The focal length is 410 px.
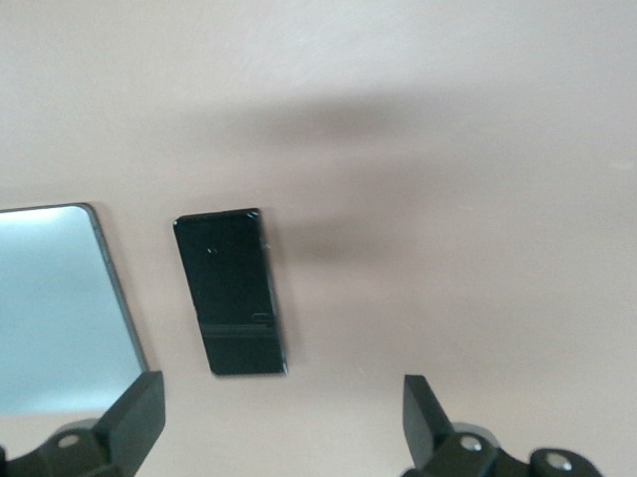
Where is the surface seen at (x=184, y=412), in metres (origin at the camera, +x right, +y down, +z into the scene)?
(-0.136, 0.176, 0.410)

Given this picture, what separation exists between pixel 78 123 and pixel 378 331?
29.8 centimetres

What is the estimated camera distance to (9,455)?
17.37 inches

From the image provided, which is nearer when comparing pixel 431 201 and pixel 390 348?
pixel 431 201

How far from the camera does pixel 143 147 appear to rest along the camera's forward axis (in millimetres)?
313

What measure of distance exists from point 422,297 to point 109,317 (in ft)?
0.91

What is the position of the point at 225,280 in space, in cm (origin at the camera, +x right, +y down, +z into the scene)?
(-7.9, 3.5, 34.3)

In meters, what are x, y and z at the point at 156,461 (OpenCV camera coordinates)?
(-0.176, 0.243, 0.438)

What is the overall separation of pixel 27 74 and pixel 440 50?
0.986 feet

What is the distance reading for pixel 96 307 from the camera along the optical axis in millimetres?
359

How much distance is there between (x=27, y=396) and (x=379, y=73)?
1.477ft

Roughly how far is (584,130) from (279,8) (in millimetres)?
233

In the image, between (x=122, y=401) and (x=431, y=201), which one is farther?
(x=431, y=201)

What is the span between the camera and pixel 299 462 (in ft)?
1.40

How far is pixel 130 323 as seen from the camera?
1.214 ft

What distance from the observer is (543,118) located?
0.29 meters

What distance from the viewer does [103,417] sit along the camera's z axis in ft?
0.38

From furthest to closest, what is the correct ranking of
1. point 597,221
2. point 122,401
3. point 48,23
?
point 597,221 → point 48,23 → point 122,401

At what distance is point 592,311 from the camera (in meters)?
0.34

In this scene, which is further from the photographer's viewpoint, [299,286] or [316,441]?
[316,441]

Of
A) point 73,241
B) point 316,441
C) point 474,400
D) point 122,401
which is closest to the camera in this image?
point 122,401

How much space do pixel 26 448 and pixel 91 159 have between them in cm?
34.5

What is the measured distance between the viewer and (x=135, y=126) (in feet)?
1.01
